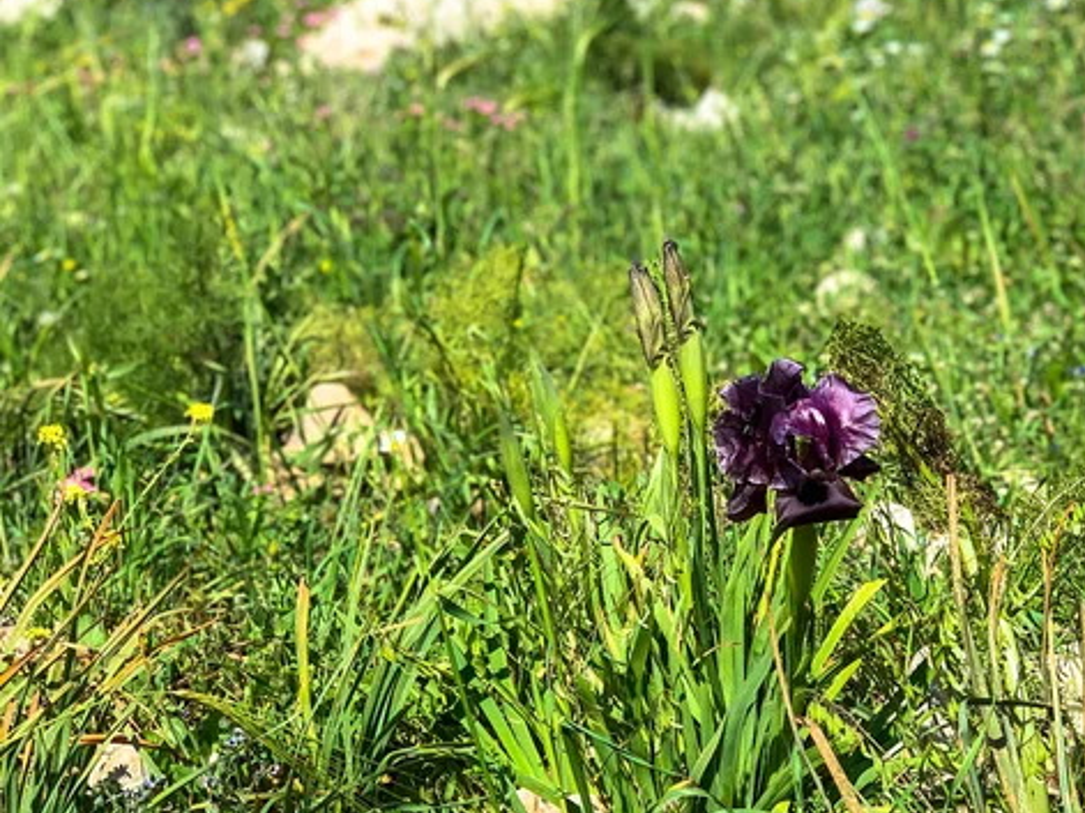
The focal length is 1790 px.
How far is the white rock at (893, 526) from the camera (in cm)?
275.2
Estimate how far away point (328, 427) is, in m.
3.615
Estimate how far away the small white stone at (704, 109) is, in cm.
574.6
